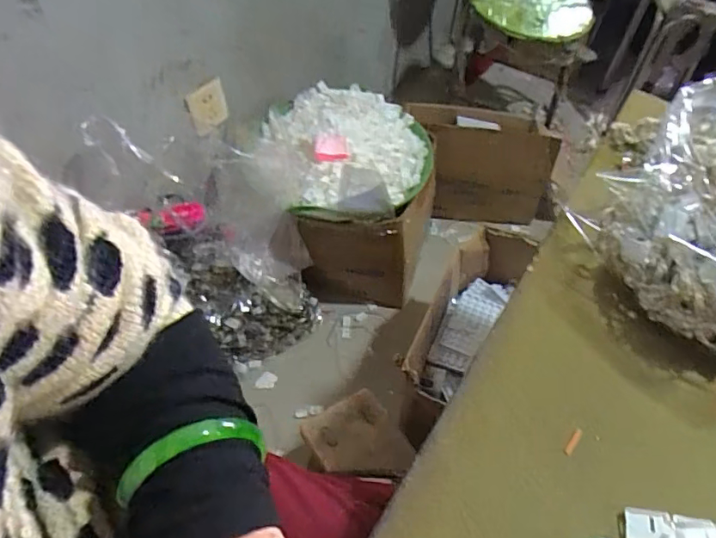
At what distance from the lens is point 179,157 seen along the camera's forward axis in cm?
102.7

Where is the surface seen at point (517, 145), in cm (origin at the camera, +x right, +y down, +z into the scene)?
(39.7, -30.4, 120.4)

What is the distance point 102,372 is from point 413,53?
5.912 feet

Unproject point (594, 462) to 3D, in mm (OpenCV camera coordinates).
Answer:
(162, 133, 322)

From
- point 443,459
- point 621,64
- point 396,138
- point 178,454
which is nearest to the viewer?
point 178,454

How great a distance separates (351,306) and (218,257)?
0.354 m

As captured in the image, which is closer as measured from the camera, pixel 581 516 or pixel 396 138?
pixel 581 516

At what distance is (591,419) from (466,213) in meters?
1.116

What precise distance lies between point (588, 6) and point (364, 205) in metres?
0.933

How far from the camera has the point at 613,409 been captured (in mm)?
343

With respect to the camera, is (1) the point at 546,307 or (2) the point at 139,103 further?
(2) the point at 139,103

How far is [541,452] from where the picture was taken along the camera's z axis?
325mm

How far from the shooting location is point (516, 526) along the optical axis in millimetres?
300

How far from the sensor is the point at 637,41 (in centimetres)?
150.6

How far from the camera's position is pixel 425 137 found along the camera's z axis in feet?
3.683

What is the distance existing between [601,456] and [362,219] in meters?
0.720

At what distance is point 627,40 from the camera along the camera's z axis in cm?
157.5

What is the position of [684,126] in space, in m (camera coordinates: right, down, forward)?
(0.259, -0.114, 0.364)

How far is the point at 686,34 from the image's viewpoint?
1.367 metres

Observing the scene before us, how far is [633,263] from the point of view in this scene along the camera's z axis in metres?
0.385

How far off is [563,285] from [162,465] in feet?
1.032

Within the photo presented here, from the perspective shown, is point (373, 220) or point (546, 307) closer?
point (546, 307)

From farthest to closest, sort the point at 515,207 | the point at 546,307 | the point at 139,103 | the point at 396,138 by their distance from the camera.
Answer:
the point at 515,207, the point at 396,138, the point at 139,103, the point at 546,307
